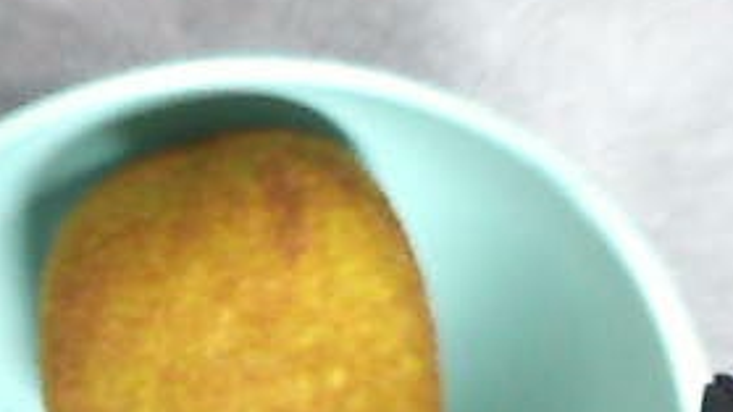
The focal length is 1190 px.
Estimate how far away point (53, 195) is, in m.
0.185
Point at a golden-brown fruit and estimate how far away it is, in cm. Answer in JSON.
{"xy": [240, 373], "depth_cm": 15.6}
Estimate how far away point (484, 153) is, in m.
0.170
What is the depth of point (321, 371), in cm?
15.9
